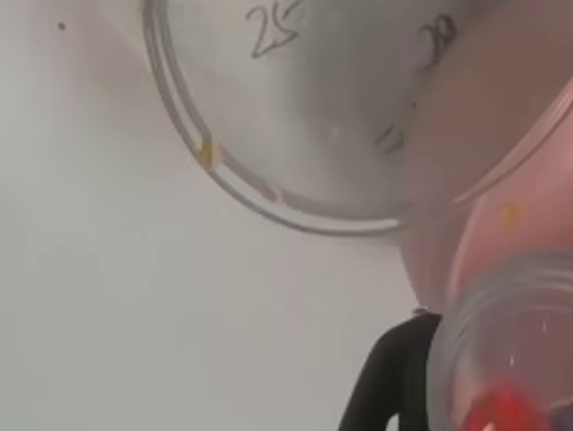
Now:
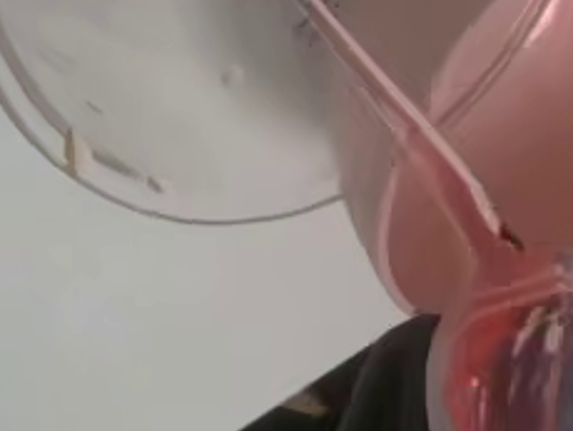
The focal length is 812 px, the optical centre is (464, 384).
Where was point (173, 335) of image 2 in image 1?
[243, 424]
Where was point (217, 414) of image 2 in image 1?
out of view
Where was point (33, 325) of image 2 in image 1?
[119, 401]
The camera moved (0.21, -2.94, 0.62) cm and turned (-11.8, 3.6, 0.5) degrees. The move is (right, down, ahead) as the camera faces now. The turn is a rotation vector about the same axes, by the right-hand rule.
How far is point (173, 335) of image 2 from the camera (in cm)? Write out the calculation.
Match in image 1: (243, 424)
Lens distortion: small
Without the rotation = (243, 424) rotated by (11.8, -3.6, -0.5) degrees = (184, 257)
Parallax in y = 257 - 335 = -78 px
Pixels from centre = 257 - 384 = -127 px
Depth = (focal length * move down - pixels from centre * move ahead) / parallax = (812 * (-2.94) - (-127) * 0.62) / (-78) = (-2387.28 - (-78.74)) / (-78) = -2308.54 / (-78) = 29.6 cm
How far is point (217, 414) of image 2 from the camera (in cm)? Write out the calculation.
Match in image 1: out of view, so can't triangulate
Depth by eye ≈ 35.9 cm
